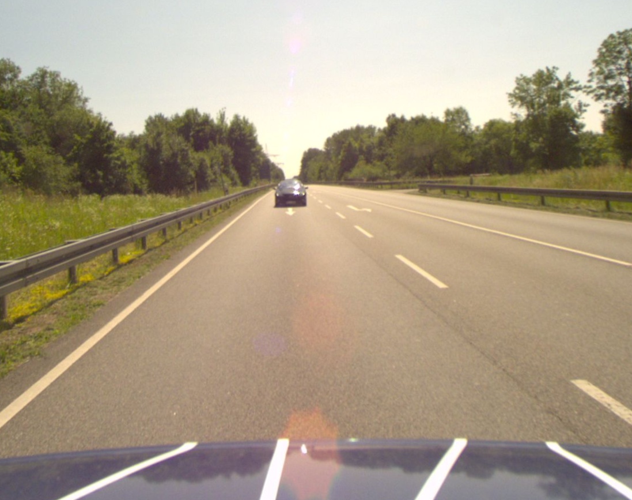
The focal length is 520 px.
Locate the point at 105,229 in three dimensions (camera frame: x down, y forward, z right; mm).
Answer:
(-603, 14730, -6090)

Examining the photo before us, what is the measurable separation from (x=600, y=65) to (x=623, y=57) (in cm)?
233

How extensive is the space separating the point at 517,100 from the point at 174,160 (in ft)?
149

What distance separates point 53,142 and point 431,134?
4089cm

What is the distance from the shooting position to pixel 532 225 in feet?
50.0

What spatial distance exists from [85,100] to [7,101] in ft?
39.7

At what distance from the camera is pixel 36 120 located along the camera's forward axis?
4187cm

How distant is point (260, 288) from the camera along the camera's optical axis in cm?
806

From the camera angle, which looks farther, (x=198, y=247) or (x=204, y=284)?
(x=198, y=247)

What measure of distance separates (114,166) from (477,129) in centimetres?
5001

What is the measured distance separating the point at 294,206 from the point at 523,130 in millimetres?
57837

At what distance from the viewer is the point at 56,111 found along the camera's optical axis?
5221cm

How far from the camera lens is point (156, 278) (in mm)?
8877

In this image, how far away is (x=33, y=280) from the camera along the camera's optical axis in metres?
5.97

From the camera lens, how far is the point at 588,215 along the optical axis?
1689 centimetres

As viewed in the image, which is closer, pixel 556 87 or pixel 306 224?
pixel 306 224

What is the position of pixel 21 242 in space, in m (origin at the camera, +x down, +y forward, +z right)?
(-0.18, 11.41, -6.63)

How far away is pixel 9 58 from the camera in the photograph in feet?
163

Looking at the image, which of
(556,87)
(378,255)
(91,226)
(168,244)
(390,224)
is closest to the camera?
(378,255)

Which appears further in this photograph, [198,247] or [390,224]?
[390,224]

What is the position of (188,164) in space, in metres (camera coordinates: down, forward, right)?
(-6.61, 39.42, -10.01)

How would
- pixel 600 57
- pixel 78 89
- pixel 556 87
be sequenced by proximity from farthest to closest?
pixel 556 87 > pixel 78 89 > pixel 600 57

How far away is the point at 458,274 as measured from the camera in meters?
8.69
